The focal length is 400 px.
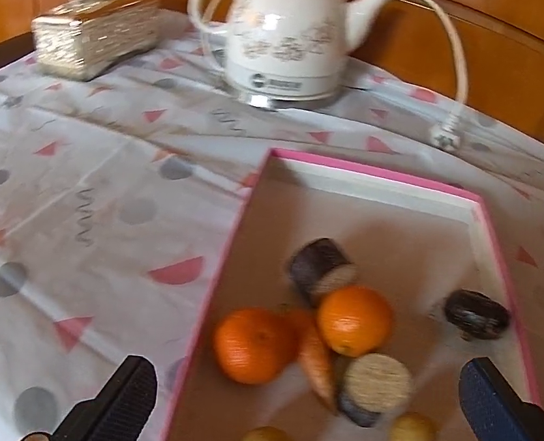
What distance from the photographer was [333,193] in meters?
0.33

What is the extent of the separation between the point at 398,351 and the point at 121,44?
53.4cm

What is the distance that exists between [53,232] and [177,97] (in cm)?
23.9

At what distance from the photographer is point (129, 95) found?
1.458 feet

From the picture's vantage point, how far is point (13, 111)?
0.41 metres

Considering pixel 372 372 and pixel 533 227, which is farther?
pixel 533 227

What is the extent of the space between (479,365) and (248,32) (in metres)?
0.41

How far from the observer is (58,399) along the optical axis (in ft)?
0.58

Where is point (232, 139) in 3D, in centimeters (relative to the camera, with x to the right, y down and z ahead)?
(-3.9, -7.9, 38.2)

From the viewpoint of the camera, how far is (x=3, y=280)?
22.9 centimetres

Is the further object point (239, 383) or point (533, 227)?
point (533, 227)

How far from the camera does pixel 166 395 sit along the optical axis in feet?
0.62

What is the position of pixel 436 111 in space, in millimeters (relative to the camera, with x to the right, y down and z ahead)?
(213, -148, 483)

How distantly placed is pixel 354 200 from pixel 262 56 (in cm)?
20.5

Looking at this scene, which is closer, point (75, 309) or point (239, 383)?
point (239, 383)

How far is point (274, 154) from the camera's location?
1.068ft

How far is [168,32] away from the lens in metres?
0.61

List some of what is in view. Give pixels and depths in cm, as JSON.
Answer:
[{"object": "pink-rimmed cardboard tray", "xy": [499, 261], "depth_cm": 25.5}, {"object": "patterned tablecloth", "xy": [4, 209], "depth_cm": 28.3}, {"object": "dark fruit", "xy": [477, 313], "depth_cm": 21.1}, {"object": "white electric kettle", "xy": [287, 36], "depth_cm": 39.9}, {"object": "carrot", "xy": [318, 361], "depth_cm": 19.8}, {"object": "woven tissue box", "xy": [95, 34], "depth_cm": 46.2}]
